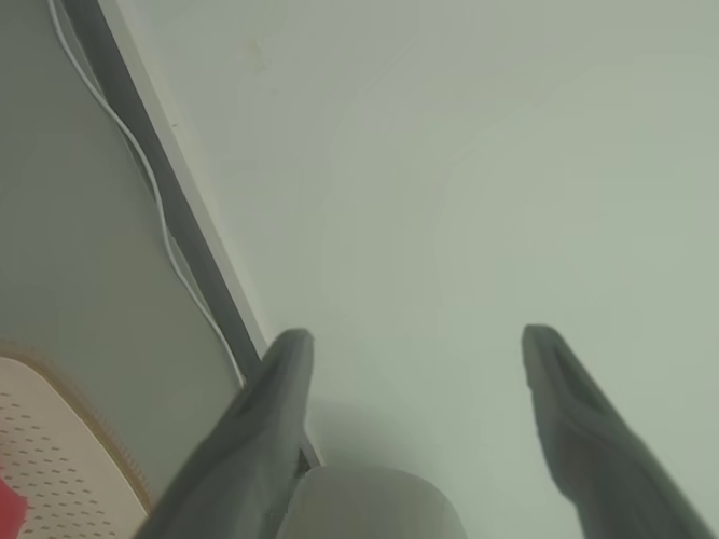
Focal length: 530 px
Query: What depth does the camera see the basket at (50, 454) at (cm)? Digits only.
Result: 44.4
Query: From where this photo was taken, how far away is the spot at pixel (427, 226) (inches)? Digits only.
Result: 27.3
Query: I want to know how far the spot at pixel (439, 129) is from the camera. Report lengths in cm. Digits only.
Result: 63.0
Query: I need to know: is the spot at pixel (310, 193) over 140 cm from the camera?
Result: No.
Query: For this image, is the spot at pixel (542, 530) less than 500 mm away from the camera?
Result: No.
